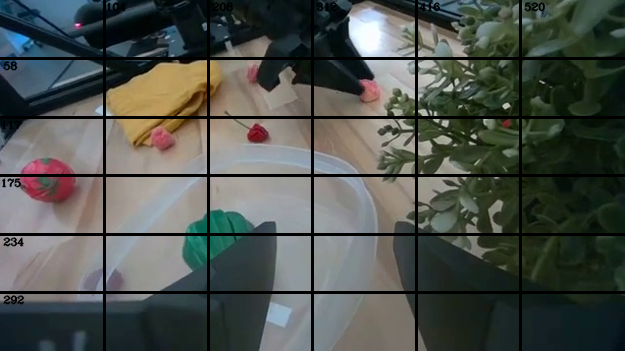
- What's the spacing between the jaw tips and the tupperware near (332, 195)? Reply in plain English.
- The distance separating the tupperware near (332, 195) from the fingertips is 0.167 metres.
